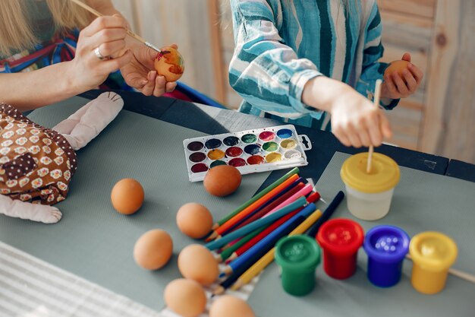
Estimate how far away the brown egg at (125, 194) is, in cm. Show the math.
Opposite edges: (127, 177), (127, 215)
Physical size ≈ 5.8 cm
Apparent size = 215 − 177 = 38 px
Focal length ≈ 590 px
Depth = focal length × physical size ÷ apparent size = 590 × 5.8 ÷ 38 = 90.1 cm
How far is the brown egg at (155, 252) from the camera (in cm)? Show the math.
Opposite edges: (153, 229), (153, 270)
Physical size ≈ 5.8 cm
Apparent size = 270 − 229 = 41 px
Depth = focal length × physical size ÷ apparent size = 590 × 5.8 ÷ 41 = 83.5 cm
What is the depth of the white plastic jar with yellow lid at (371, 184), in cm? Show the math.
Opposite edges: (366, 152), (366, 220)
Physical size ≈ 9.8 cm
Apparent size = 220 − 152 = 68 px
Depth = focal length × physical size ÷ apparent size = 590 × 9.8 ÷ 68 = 85.0 cm
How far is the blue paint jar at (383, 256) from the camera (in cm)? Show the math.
Opposite edges: (386, 224), (386, 287)
Physical size ≈ 8.3 cm
Apparent size = 287 − 224 = 63 px
Depth = focal length × physical size ÷ apparent size = 590 × 8.3 ÷ 63 = 77.7 cm
